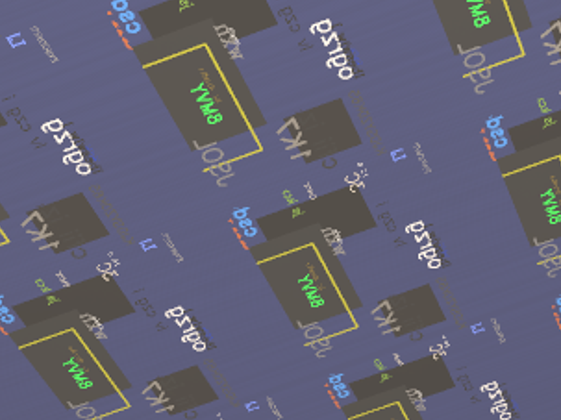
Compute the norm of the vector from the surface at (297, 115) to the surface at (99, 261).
2.5 inches
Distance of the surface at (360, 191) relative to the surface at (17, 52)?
3.5 inches
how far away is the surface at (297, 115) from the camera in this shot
13.6 inches
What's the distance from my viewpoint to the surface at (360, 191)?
14.2 inches
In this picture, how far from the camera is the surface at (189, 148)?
13.7 inches
